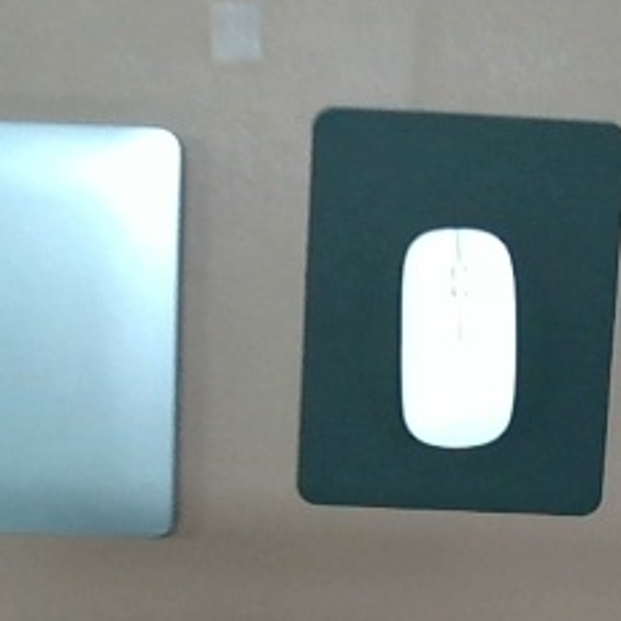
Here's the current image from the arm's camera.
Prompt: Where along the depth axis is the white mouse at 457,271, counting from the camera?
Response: 53.9 centimeters

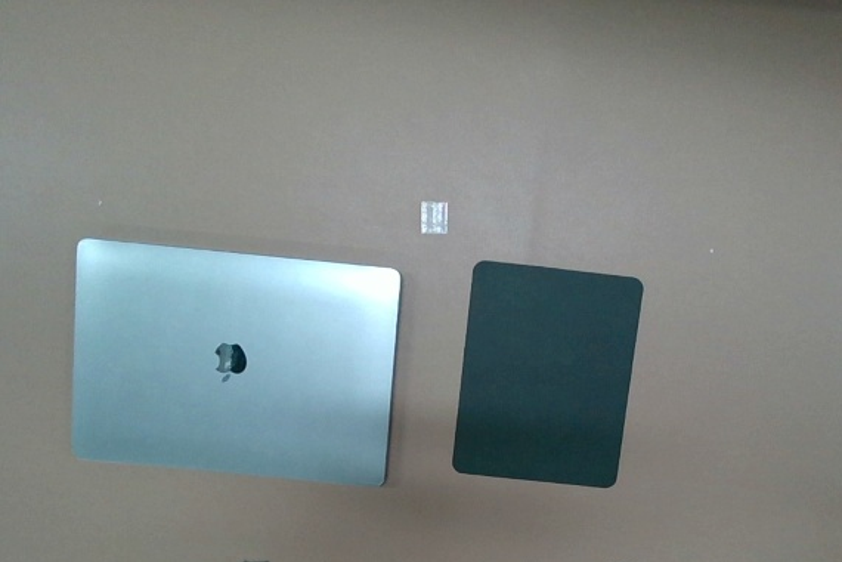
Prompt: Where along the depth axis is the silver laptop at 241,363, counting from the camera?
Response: 54.1 centimeters

